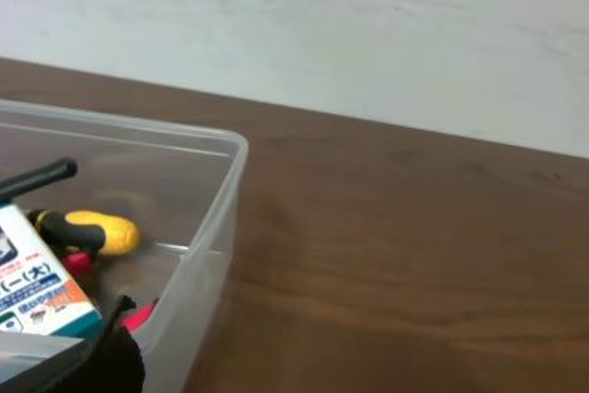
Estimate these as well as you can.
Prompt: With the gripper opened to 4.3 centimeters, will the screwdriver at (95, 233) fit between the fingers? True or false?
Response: True

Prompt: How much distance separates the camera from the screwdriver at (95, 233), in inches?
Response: 11.9 inches

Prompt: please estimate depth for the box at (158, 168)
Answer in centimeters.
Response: 33.4 centimeters

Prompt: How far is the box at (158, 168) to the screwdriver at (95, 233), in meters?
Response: 0.059 meters

